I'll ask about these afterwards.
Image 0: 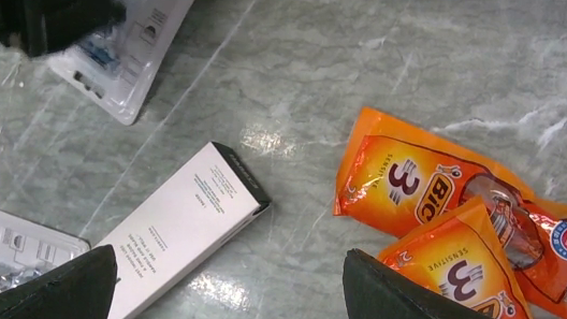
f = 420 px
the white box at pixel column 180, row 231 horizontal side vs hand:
left
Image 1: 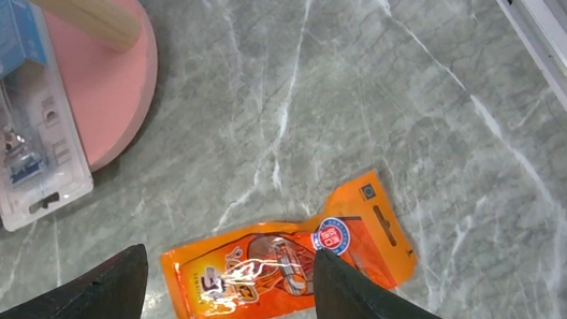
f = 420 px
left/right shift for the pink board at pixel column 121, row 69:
left: 9.2 centimeters
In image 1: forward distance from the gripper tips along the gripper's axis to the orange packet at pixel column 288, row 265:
7.1 centimeters
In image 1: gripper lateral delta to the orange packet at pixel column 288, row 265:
right: 3.6 centimeters
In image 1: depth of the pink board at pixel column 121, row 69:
33.5 centimeters
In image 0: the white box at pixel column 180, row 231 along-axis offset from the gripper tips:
9.0 centimeters
